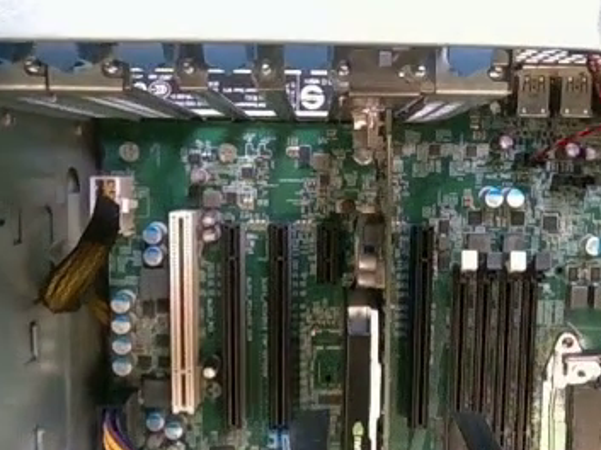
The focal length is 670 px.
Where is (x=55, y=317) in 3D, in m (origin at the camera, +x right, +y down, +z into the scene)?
(-0.093, 0.036, 0.260)

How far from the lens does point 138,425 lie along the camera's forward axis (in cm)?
29.2

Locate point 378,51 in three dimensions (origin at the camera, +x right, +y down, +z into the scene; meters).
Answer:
(0.021, -0.046, 0.178)

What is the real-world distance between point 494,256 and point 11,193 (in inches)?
7.18

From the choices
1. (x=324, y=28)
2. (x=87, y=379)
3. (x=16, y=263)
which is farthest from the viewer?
(x=87, y=379)

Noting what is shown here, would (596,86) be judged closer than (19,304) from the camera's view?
No

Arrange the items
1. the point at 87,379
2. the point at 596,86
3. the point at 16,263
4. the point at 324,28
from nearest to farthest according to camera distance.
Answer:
the point at 324,28
the point at 16,263
the point at 596,86
the point at 87,379

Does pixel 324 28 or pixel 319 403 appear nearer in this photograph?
pixel 324 28

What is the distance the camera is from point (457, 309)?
0.288 metres

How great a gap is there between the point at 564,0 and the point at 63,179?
7.85 inches

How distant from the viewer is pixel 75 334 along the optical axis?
10.98 inches

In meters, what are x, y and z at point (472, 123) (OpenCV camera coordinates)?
(0.074, -0.043, 0.286)

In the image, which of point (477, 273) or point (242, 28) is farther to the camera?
point (477, 273)

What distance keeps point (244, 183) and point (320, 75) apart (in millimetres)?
117

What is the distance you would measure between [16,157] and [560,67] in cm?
19.9

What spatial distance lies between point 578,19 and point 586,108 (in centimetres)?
14.6

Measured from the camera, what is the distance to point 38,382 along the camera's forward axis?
0.801ft

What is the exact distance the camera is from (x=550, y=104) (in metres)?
0.271

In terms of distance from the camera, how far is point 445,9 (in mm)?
136

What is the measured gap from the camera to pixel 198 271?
292mm

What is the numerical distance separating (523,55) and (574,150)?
0.065 meters

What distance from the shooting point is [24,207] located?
0.234 meters

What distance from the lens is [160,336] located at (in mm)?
297
